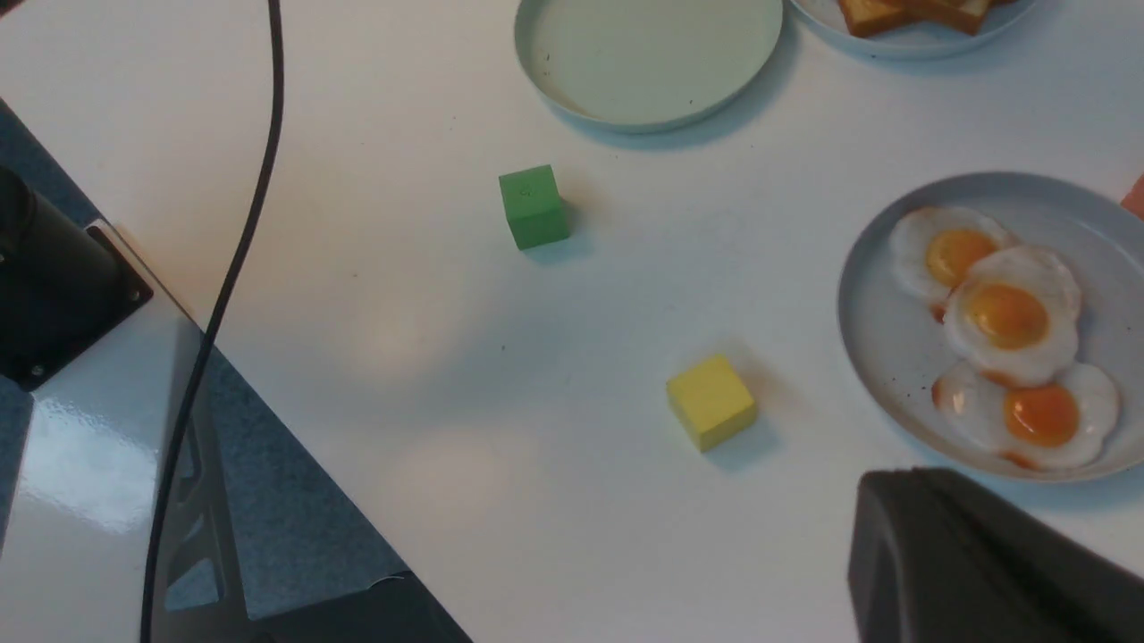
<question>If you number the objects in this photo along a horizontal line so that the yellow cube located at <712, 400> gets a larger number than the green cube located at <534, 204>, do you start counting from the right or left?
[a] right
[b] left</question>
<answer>[b] left</answer>
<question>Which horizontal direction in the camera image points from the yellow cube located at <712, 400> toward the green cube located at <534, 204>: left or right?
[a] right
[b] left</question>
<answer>[b] left</answer>
